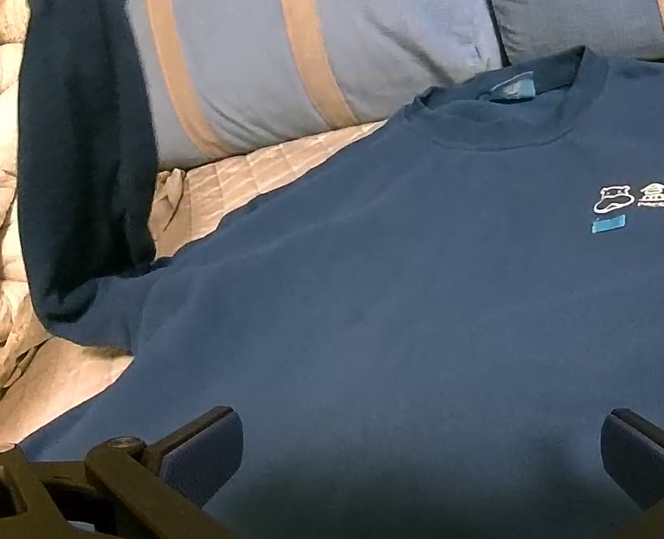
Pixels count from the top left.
Query: What's the distance between the spot at pixel (x=308, y=328) and the spot at pixel (x=389, y=191) (cm)?
Result: 12.3 cm
Query: Is the spot at pixel (x=354, y=454) or the spot at pixel (x=308, y=328) the nearer one?
Result: The spot at pixel (x=354, y=454)
Query: Of the two, the spot at pixel (x=389, y=191) and the spot at pixel (x=484, y=84), which is closest to the camera?
Result: The spot at pixel (x=389, y=191)
